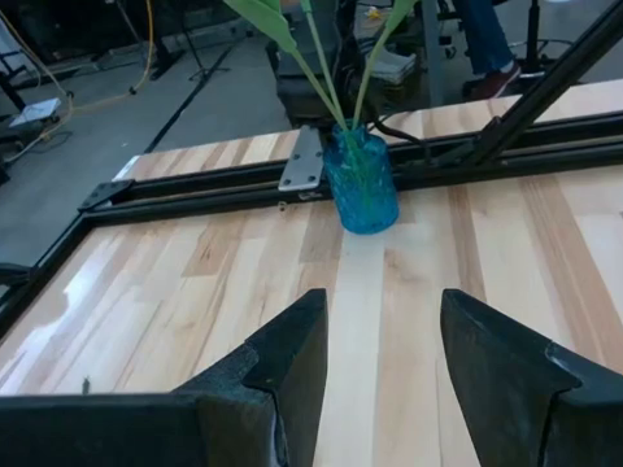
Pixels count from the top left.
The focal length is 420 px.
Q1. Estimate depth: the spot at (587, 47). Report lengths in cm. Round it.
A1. about 34 centimetres

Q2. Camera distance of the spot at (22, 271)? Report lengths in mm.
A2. about 500 millimetres

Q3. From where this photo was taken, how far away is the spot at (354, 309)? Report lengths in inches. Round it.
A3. about 14 inches

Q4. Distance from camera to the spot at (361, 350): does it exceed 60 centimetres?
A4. no

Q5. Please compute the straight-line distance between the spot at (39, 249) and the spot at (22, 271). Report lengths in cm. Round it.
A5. about 213 centimetres

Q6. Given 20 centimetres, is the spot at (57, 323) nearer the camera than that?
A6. no

